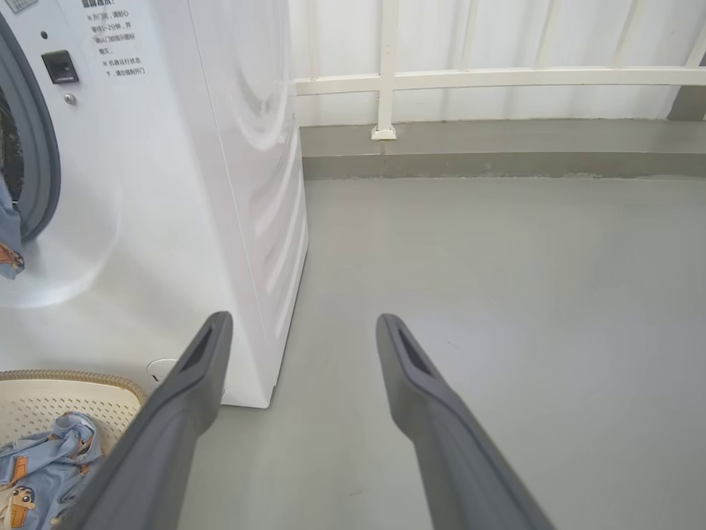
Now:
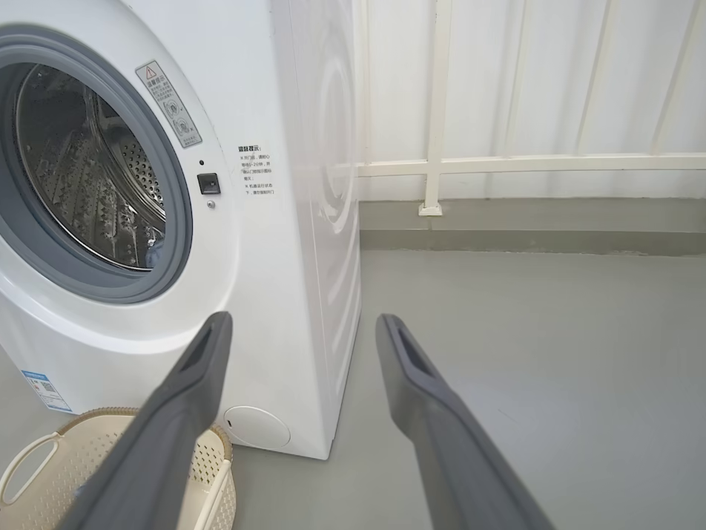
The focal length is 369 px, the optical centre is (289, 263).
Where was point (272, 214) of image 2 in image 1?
[149, 107]
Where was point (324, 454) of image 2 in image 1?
[263, 402]
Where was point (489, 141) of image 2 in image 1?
[446, 55]
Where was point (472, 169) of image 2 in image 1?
[428, 86]
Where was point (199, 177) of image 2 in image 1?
[46, 58]
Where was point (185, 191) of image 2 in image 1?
[33, 83]
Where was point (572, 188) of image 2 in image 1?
[530, 108]
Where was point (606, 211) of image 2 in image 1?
[563, 131]
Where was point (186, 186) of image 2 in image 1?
[32, 75]
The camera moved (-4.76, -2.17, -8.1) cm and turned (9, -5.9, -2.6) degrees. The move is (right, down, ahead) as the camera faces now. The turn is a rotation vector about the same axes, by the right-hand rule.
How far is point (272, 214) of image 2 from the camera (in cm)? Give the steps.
Same point in image 1: (149, 107)
Lens distortion: small
Without the rotation = (149, 107) rotated by (-9, 5.9, 2.6) degrees = (202, 170)
Parallax in x = 202 - 272 = -70 px
Pixels from centre = 202 - 289 = -87 px
Depth = (focal length * move right - pixels from centre * move ahead) / parallax = (369 * (-4.76) - (-87) * (-8.1)) / (-70) = (-1756.44 - 704.7) / (-70) = -2461.14 / (-70) = 35.2 cm
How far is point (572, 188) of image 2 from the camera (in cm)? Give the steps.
Same point in image 1: (530, 108)
Lens distortion: too large to triangulate
Depth by eye ~ 109.3 cm
